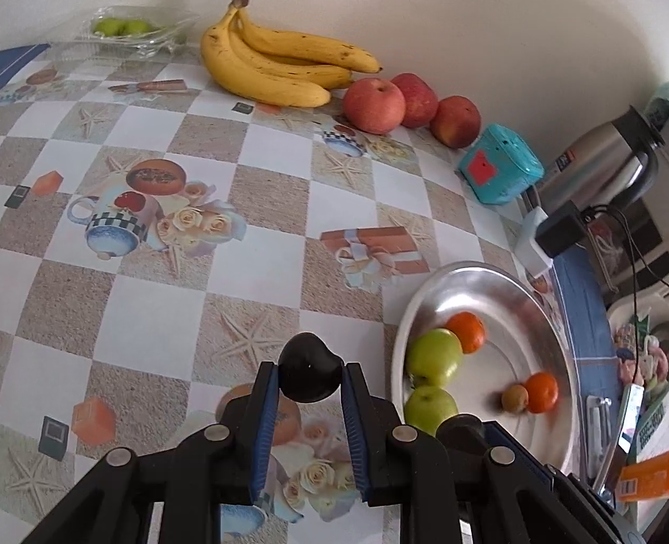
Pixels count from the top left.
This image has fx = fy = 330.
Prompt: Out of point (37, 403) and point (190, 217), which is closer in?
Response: point (37, 403)

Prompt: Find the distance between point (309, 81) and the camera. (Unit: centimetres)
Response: roughly 32.7 centimeters

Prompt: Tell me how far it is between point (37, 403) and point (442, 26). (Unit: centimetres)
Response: roughly 60.3 centimeters

